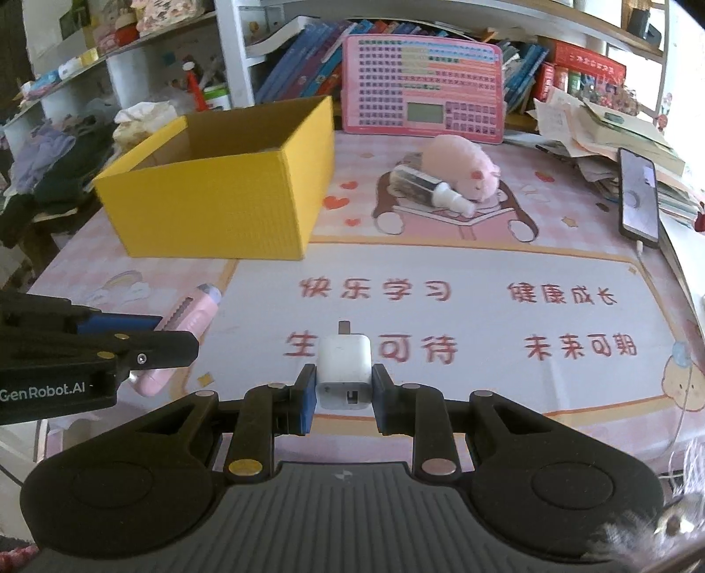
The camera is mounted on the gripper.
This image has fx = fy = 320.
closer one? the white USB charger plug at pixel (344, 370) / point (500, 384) white USB charger plug at pixel (344, 370)
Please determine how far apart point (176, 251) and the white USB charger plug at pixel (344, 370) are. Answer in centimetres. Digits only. 29.2
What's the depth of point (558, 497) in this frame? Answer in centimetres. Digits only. 4.0
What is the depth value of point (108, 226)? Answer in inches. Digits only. 16.9
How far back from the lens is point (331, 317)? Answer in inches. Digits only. 10.9
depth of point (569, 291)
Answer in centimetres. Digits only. 27.6
